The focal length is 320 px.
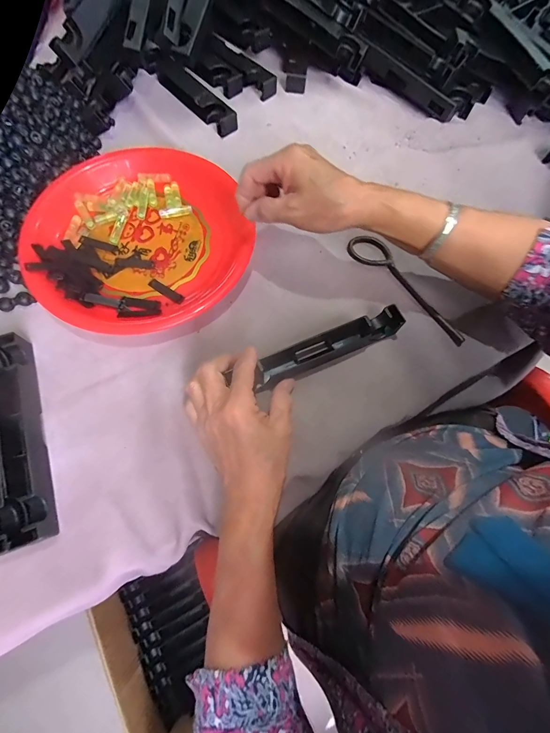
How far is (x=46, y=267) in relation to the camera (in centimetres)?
36.1

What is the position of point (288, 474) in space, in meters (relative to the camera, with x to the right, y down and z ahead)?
(0.013, 0.104, 0.312)

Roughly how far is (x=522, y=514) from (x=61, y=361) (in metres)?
0.43

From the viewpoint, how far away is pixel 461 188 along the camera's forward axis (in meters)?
0.46

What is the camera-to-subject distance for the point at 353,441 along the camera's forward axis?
1.102 ft

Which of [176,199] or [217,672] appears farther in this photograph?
[176,199]

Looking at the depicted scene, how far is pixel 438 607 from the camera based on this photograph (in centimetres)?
20.0

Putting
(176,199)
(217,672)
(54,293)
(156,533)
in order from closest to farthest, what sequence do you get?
(217,672)
(156,533)
(54,293)
(176,199)

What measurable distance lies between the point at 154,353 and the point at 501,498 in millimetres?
335

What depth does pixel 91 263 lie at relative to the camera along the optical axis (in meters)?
0.38

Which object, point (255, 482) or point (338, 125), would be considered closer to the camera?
point (255, 482)

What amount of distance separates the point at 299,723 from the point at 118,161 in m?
0.59

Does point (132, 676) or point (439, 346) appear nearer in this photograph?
point (439, 346)

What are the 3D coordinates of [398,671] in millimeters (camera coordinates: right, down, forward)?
(75, 185, 196)

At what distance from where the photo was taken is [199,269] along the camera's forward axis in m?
0.38

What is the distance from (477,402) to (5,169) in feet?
2.06

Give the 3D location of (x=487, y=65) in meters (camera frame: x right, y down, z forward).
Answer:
(0.311, -0.439, 0.473)

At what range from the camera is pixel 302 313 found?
1.225 ft

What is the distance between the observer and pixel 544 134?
0.49 m

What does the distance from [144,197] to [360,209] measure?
28.4 cm

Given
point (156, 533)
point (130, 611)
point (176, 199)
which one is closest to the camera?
point (156, 533)

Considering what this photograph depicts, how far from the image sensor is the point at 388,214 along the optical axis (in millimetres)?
285

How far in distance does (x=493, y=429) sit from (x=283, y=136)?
486mm
